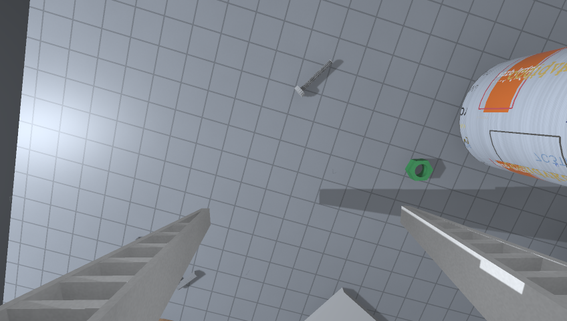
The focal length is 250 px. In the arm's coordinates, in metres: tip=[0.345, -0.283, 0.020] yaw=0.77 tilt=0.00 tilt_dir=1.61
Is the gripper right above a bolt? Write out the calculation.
Bolt: at (313, 78)
Where the gripper would land: (299, 189)
Offset right in the picture ~ 0.007 m
Offset up in the picture ~ 0.070 m
Picture right, in the arm's axes = (cos(yaw), sin(yaw)) = (cos(0.77), sin(0.77)) = (0.718, 0.696)
Picture up, in the arm's axes = (-sin(yaw), cos(yaw)) = (-0.696, 0.718)
Move = offset right * picture right + offset up * picture up = 0.007 * (0.718, 0.696) + 0.070 * (-0.696, 0.718) = (-0.044, 0.055) m
Goal = tip + move = (0.345, -0.283) + (-0.044, 0.055) = (0.301, -0.228) m
Distance to move = sqrt((-0.044)**2 + 0.055**2) = 0.070 m
Lined up (within 0.02 m)? 0.070 >= 0.02, so no
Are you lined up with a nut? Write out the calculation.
Nut: at (424, 172)
Where the gripper would land: (299, 189)
Offset right in the picture ~ 0.080 m
Offset up in the picture ~ 0.012 m
Picture right, in the arm's axes = (cos(yaw), sin(yaw)) = (cos(0.77), sin(0.77)) = (0.718, 0.696)
Picture up, in the arm's axes = (-sin(yaw), cos(yaw)) = (-0.696, 0.718)
Move = offset right * picture right + offset up * picture up = 0.080 * (0.718, 0.696) + 0.012 * (-0.696, 0.718) = (0.049, 0.064) m
Goal = tip + move = (0.345, -0.283) + (0.049, 0.064) = (0.394, -0.219) m
Distance to move = sqrt(0.049**2 + 0.064**2) = 0.081 m
Lined up (within 0.02 m)? 0.081 >= 0.02, so no
